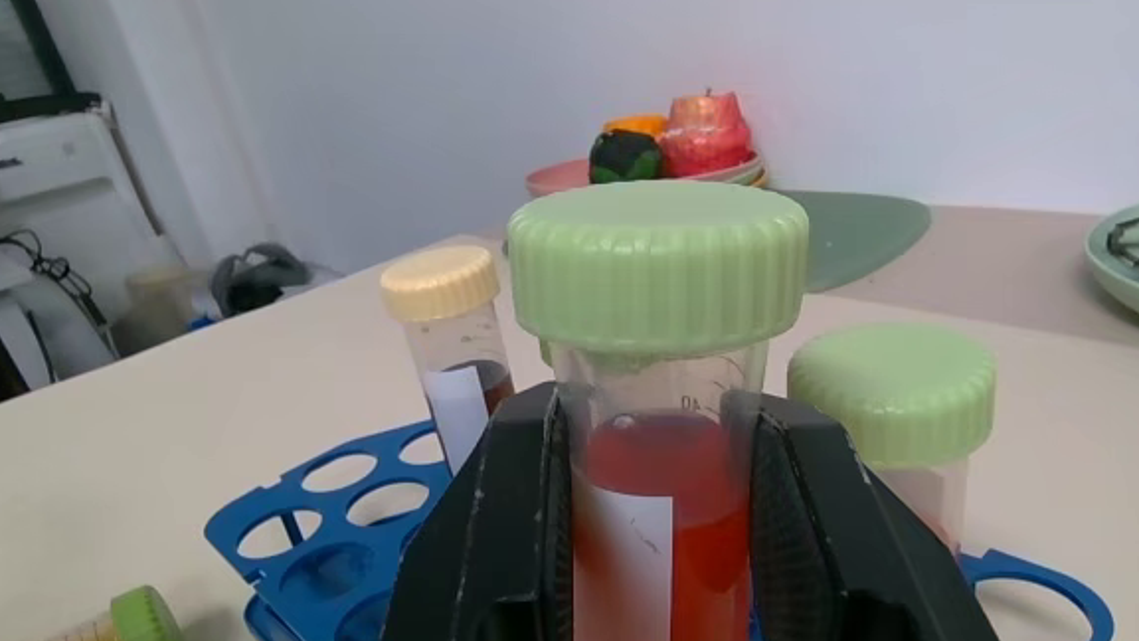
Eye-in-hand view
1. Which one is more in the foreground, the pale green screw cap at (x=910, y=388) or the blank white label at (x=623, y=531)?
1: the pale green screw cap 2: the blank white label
2: the blank white label
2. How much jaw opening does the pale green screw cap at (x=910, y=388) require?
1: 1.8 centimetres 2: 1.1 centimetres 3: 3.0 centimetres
3: 3.0 centimetres
